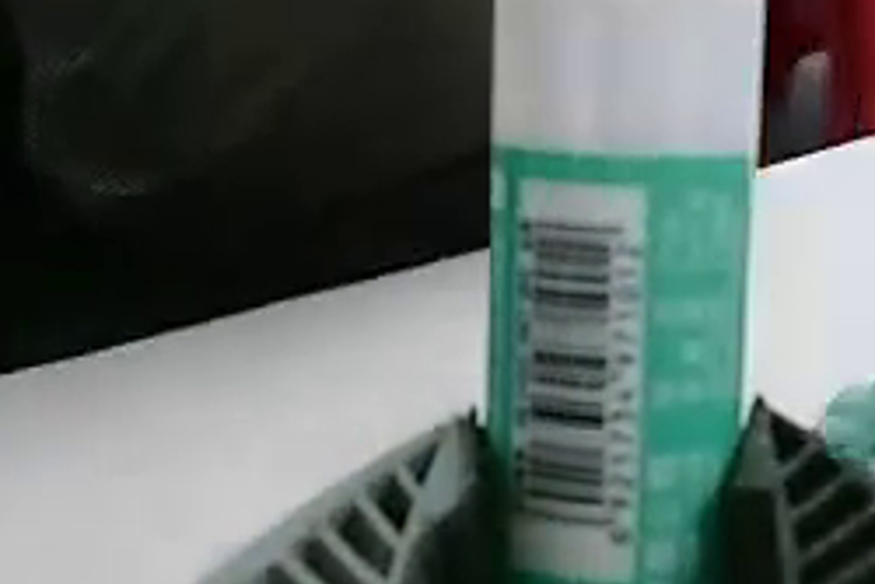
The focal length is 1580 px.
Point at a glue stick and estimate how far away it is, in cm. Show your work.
Pixel: (621, 64)
Edges: (507, 478), (724, 484)
Size in pixels = √((724 − 507)² + (484 − 478)²) = 217 px
Actual size ≈ 1.8 cm
Distance = focal length × actual size ÷ size in pixels = 1580 × 1.8 ÷ 217 = 13.1 cm
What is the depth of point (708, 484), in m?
0.13
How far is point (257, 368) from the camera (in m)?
0.59
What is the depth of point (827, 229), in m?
0.61
